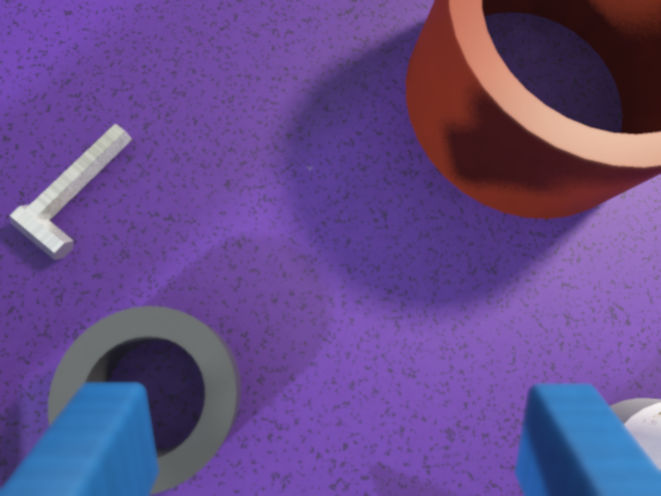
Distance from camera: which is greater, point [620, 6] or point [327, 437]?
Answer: Point [620, 6]
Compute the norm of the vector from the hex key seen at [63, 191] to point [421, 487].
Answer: About 6 inches
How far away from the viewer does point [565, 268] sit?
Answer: About 7 inches
